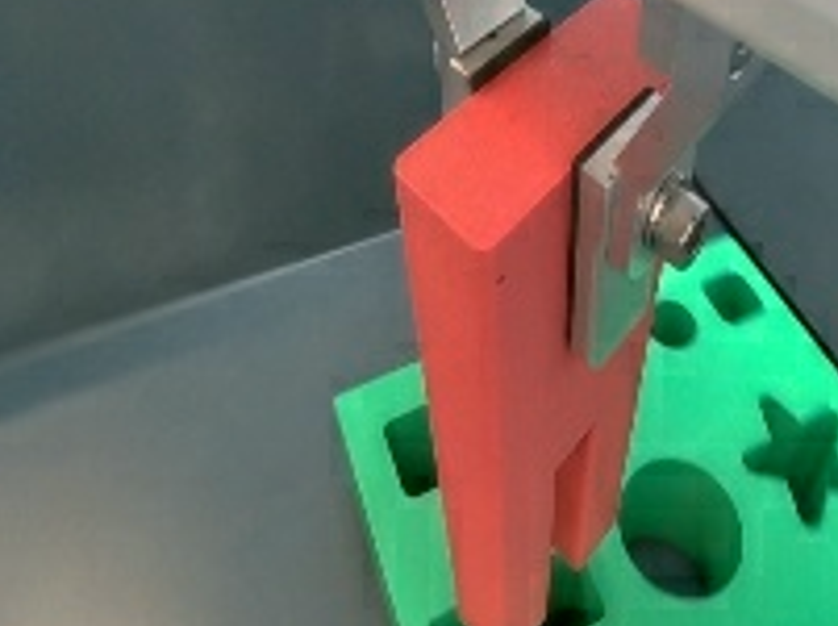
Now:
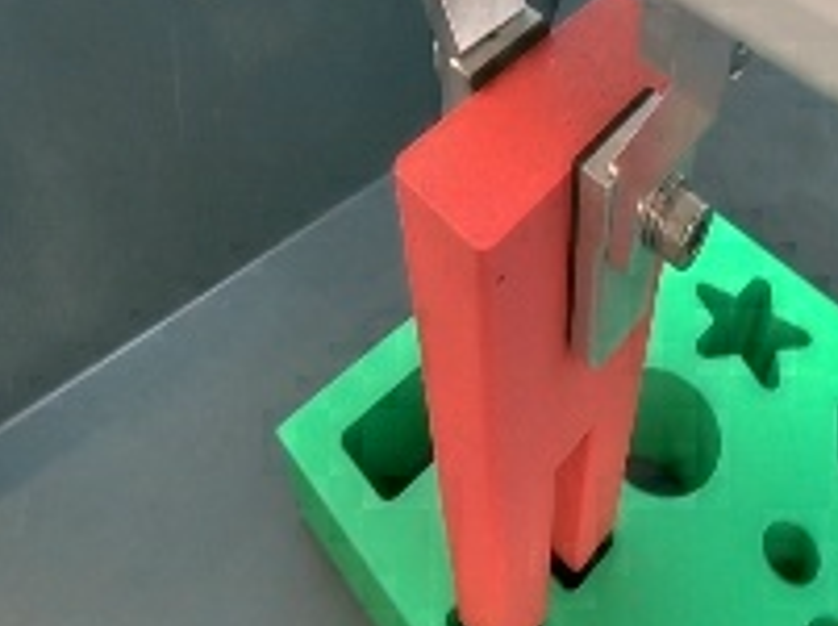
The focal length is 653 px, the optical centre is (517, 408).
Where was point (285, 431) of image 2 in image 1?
[341, 406]
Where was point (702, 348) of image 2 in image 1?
[750, 462]
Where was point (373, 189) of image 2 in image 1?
hidden
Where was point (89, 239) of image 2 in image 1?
[232, 184]
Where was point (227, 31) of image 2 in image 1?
[378, 33]
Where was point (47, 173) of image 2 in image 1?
[209, 120]
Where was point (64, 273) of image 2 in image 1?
[208, 206]
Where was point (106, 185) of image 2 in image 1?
[254, 142]
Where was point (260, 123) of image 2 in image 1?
[394, 120]
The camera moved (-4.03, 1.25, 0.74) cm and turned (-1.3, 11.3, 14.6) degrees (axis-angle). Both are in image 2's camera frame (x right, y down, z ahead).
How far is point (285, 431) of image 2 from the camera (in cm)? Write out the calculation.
Match in image 1: (341, 406)
Lens distortion: small
With the camera's turn undone = (341, 406) rotated by (1.3, -11.3, -14.6) degrees = (198, 456)
Shift in x = 198 − 285 = -87 px
Pixels from centre = 198 − 517 = -319 px
Depth = (focal length × move right − pixels from centre × move ahead) ÷ shift = (653 × (-4.03) − (-319) × 0.74) ÷ (-87) = (-2631.59 − (-236.06)) ÷ (-87) = -2395.53 ÷ (-87) = 27.5 cm
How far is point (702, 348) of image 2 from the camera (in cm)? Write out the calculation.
Match in image 1: (750, 462)
Lens distortion: small, but non-square pixels can throw off triangulation
Depth ≈ 31.1 cm
